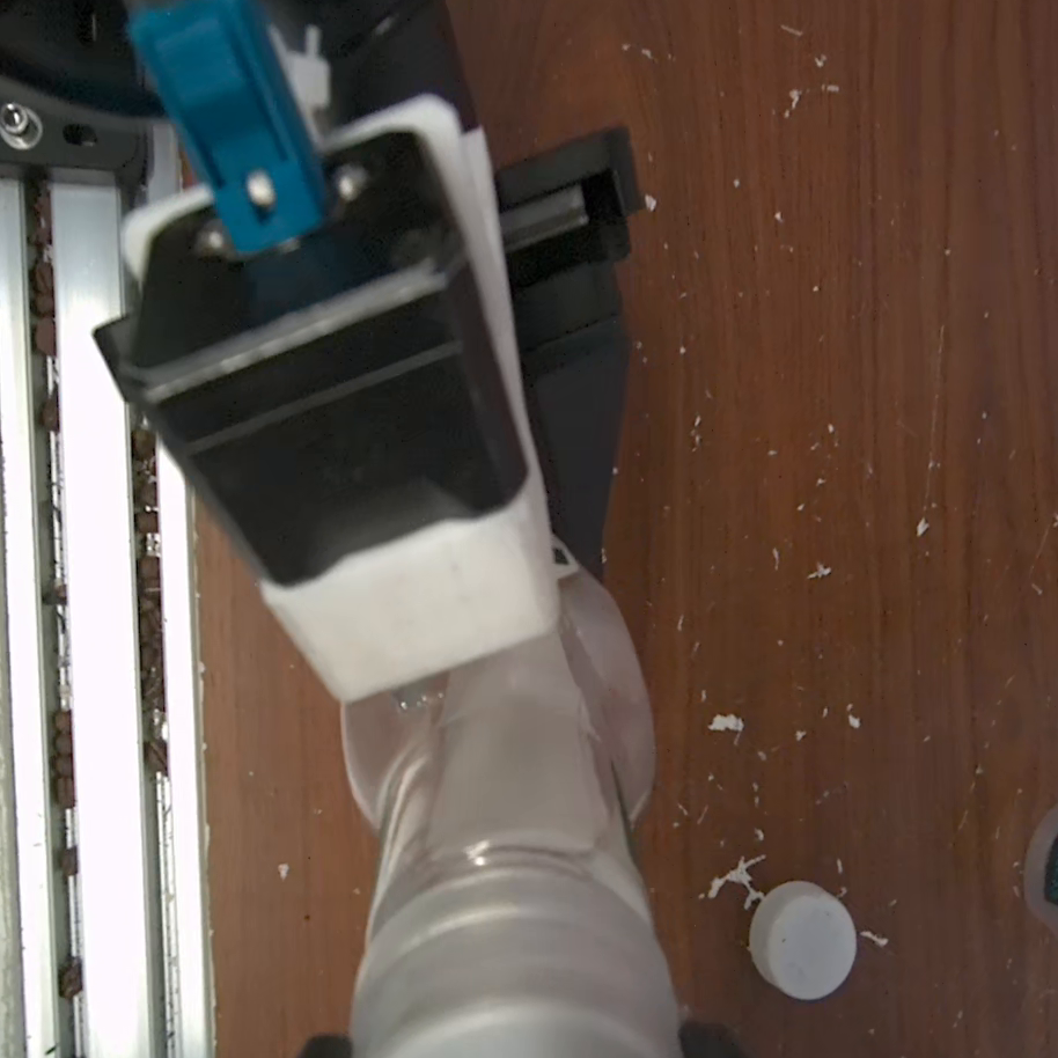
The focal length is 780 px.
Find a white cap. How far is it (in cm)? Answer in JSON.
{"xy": [803, 925], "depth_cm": 31.1}
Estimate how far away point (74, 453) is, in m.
0.26
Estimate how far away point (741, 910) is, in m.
0.31
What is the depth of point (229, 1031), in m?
0.27
